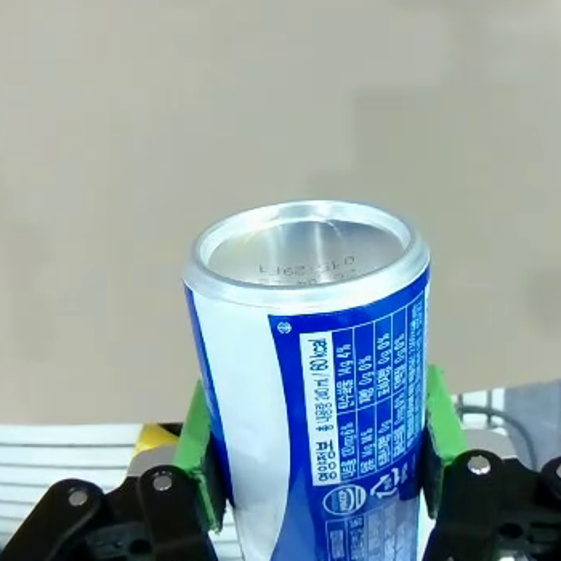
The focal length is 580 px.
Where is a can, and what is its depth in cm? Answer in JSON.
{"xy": [308, 292], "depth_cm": 9.5}
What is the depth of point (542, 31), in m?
0.319
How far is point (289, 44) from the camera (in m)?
0.315
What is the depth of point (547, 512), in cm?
9.4
